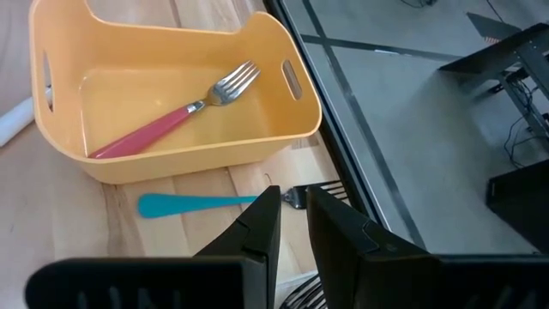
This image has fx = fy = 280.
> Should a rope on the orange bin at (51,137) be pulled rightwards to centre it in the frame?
yes
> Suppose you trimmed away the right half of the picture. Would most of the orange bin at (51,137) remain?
yes
